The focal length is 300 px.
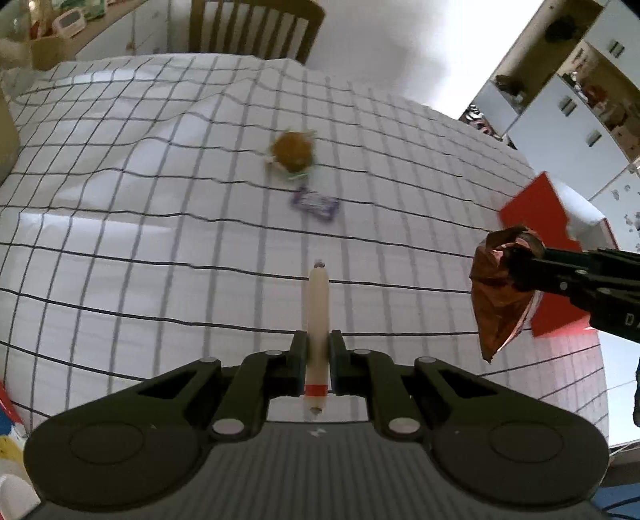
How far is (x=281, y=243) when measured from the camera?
26.6 cm

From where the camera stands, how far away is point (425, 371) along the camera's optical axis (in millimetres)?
85

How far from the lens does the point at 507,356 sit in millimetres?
289

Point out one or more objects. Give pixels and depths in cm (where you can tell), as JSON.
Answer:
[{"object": "wooden slat-backed chair", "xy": [256, 24], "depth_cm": 75.0}, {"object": "small purple snack packet", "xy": [314, 203], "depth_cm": 28.9}, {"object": "open red cardboard box", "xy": [536, 211], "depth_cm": 33.3}, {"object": "clear wrapper", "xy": [293, 151]}, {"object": "crumpled copper-brown foil packet", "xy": [495, 304], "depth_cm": 16.5}]

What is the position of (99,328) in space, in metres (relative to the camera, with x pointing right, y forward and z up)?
(-0.170, 0.185, -0.047)

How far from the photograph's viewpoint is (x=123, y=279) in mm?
208

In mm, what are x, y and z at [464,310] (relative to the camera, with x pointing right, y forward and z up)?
(160, 297, -46)

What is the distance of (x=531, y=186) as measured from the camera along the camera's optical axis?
0.340 m

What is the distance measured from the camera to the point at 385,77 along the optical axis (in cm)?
101.4

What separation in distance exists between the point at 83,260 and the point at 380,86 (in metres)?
1.226

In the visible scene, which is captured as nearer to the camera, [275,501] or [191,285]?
[275,501]

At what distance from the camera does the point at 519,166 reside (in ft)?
1.727

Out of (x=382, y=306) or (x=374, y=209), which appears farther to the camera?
(x=374, y=209)

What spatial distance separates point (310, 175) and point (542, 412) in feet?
0.989

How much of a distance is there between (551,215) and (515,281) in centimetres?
26.5

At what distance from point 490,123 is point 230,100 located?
286.9 centimetres

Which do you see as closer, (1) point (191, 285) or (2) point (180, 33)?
(1) point (191, 285)

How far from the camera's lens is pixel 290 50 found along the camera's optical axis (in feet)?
2.649
